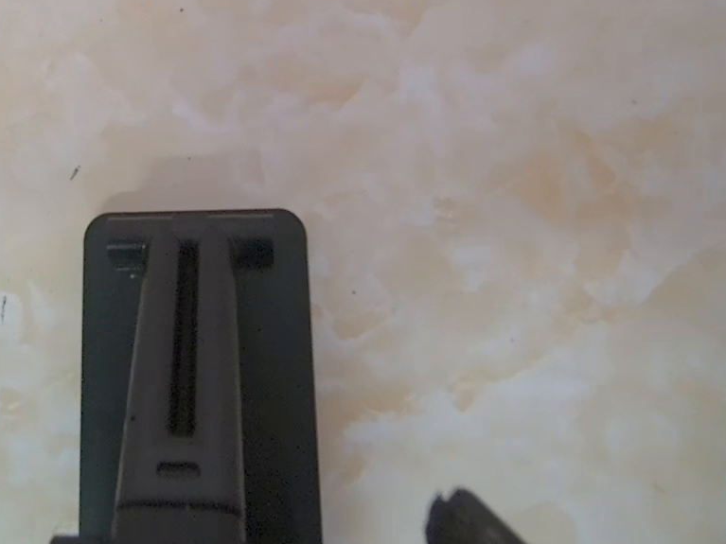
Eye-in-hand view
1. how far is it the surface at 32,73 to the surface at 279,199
around 3.7 inches
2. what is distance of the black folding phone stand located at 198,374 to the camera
around 5.7 inches
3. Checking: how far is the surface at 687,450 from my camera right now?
around 8.9 inches
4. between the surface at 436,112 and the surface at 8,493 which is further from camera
the surface at 436,112
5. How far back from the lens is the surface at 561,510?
around 8.6 inches
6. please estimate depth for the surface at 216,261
around 6.6 inches
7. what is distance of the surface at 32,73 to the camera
around 7.6 inches
